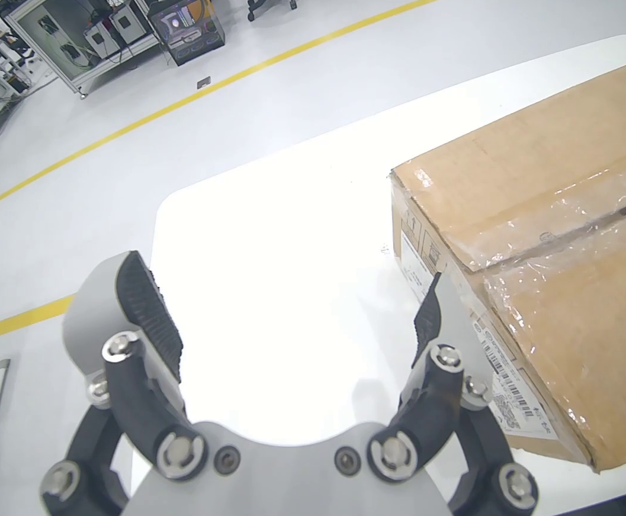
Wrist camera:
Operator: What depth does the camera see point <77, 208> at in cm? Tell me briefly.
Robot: That's 170.7 cm.
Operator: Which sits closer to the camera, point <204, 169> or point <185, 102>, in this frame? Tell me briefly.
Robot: Pretty sure it's point <204, 169>.
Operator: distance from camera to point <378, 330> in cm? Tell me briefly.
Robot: Maybe 35.9 cm.
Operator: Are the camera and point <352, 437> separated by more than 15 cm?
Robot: No.
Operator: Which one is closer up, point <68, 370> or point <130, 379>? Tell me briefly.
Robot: I'd say point <130, 379>.
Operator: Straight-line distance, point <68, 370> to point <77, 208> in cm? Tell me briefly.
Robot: 109.9 cm
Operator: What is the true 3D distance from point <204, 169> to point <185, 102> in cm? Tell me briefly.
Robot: Looks like 82.1 cm.
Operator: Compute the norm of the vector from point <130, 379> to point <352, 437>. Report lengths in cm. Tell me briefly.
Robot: ~5.6 cm
